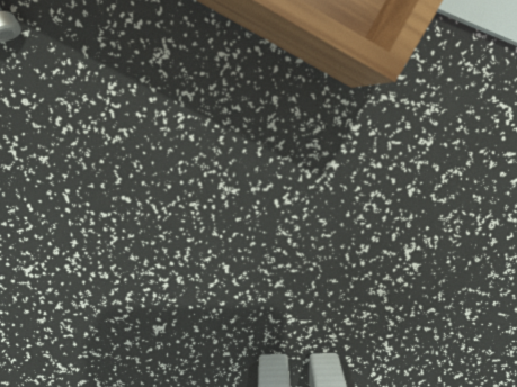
In this image, the spot at <104, 263> sits on the gripper's left.
The end effector points straight at the spot at <213, 122> after shifting 2.8 centimeters to the left and 8.8 centimeters up.
Looking down the gripper's axis, the fingertips are behind the spot at <104, 263> by 0.5 centimeters.
